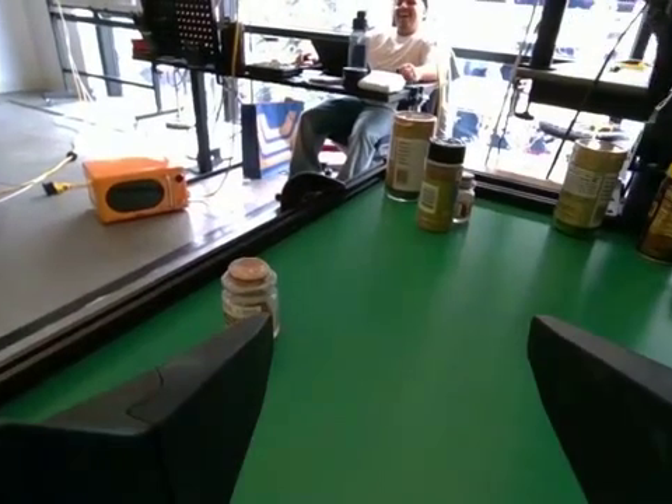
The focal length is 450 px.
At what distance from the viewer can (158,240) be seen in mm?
2188

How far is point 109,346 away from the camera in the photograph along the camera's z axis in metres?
0.34

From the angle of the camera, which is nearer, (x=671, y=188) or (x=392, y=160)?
(x=671, y=188)

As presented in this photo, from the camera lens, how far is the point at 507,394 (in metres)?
0.31

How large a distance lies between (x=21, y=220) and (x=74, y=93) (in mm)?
2329

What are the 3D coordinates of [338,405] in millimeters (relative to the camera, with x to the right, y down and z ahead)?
(2, 101, 298)

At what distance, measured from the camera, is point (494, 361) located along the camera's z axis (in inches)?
13.46

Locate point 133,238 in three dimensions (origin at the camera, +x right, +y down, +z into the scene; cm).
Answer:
(-94.1, -6.1, 217.1)

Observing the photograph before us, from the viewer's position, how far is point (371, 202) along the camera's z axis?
60.8 centimetres

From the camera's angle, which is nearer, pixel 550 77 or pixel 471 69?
pixel 550 77

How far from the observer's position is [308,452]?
265mm

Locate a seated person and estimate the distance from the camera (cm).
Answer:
(392, 49), 235.0 cm

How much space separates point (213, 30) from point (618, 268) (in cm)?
205.8

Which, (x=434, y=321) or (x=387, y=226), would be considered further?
(x=387, y=226)

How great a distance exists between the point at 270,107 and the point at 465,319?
9.464 ft

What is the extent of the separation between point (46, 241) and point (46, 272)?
28.6cm

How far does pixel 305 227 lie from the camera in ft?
1.73

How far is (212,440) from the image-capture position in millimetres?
75
